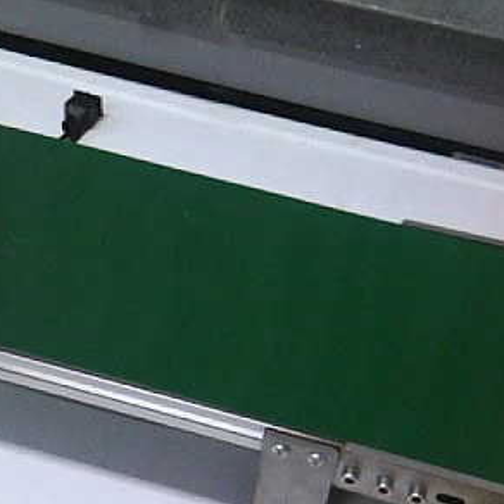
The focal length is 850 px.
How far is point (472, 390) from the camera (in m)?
0.375
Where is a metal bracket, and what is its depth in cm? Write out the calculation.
Location: (296, 465)
Edges: (259, 472), (330, 489)
Apparent size = sqrt((330 - 259)^2 + (489 - 472)^2) = 73 px
Actual size: about 3.2 cm
Depth = focal length * actual size / apparent size = 850 * 3.2 / 73 = 37.3 cm
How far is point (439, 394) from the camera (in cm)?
37.3
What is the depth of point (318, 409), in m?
0.362
